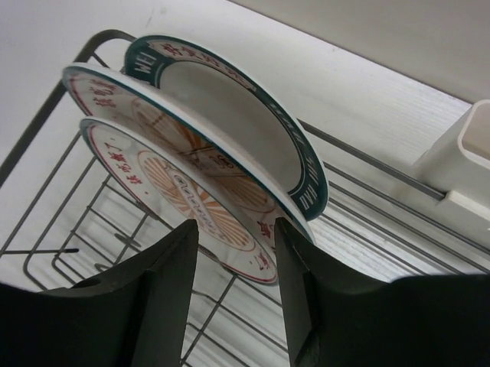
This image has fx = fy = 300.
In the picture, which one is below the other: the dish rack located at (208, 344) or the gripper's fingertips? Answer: The dish rack located at (208, 344).
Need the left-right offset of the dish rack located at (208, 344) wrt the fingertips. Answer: Left by 32 millimeters.
